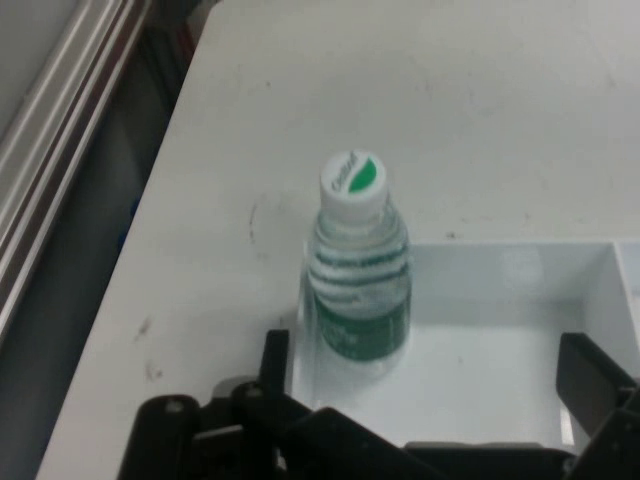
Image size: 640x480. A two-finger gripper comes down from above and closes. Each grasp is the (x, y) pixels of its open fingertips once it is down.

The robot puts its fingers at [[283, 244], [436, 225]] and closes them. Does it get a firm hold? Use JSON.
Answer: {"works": true}

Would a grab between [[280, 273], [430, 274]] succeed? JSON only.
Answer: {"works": false, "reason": "misses"}

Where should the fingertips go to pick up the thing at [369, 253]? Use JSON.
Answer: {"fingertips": [[284, 223], [427, 221]]}

